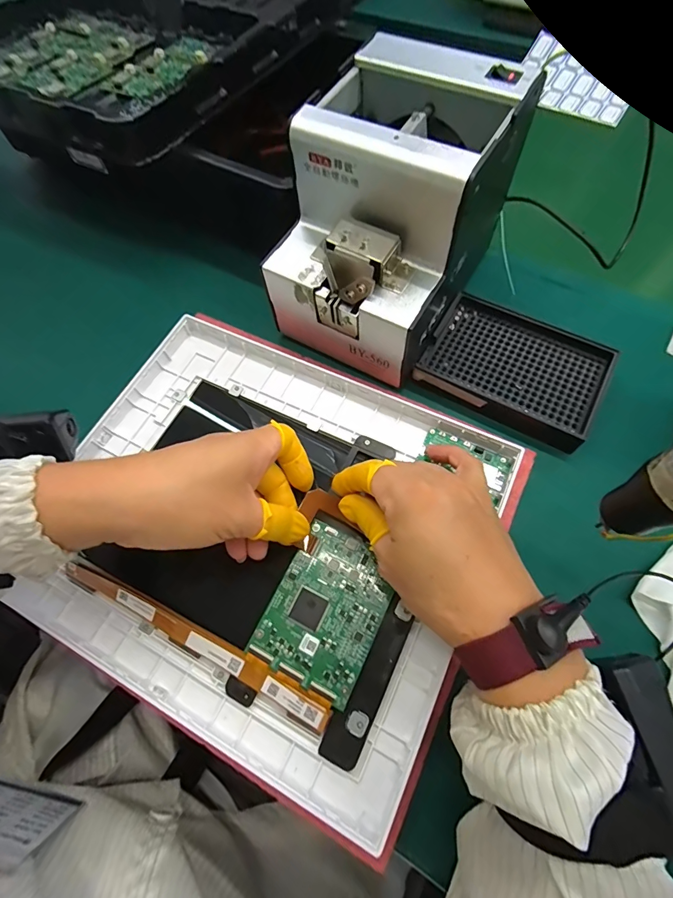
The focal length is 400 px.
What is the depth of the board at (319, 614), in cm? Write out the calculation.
Endpoints: (350, 528), (274, 670)
Real size ≈ 10.5 cm
Size in pixels = √((350 − 274)² + (670 − 528)²) = 161 px
Depth = focal length × real size / size in pixels = 400 × 10.5 / 161 = 26.1 cm
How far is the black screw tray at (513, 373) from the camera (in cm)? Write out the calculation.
Endpoints: (429, 340), (596, 404)
Real size ≈ 14.8 cm
Size in pixels = √((596 − 429)² + (404 − 340)²) = 179 px
Depth = focal length × real size / size in pixels = 400 × 14.8 / 179 = 33.1 cm
